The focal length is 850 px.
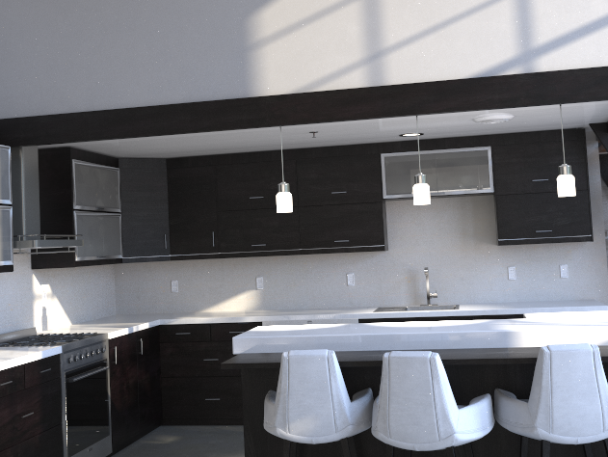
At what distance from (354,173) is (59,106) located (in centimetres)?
265

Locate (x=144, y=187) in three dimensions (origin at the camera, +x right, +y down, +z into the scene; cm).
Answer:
(-140, -36, 742)

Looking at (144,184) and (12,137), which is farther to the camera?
(144,184)

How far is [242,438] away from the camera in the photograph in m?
6.62

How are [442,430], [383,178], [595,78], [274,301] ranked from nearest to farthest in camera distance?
1. [442,430]
2. [595,78]
3. [383,178]
4. [274,301]

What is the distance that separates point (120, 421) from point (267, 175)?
2386 mm

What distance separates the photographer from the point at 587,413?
3.90 meters

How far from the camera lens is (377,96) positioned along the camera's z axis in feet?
17.0

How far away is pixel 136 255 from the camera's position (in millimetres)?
7351

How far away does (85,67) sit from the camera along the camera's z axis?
5.57m

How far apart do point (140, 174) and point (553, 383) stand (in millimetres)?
4464

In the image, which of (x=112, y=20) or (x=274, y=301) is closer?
(x=112, y=20)

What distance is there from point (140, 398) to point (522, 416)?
11.7 feet

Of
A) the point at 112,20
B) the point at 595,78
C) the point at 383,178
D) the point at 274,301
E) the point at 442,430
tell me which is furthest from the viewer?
the point at 274,301

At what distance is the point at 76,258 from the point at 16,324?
64 cm

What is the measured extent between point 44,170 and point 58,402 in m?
1.91

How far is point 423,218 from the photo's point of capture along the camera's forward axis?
7.46 metres

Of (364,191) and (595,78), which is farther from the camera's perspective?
(364,191)

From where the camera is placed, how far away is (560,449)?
4.45 meters

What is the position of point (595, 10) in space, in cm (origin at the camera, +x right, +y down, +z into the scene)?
(170, -127, 499)

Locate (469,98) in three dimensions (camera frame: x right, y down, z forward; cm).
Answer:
(98, -77, 509)

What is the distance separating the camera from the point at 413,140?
7192 mm

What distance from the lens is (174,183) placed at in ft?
24.7
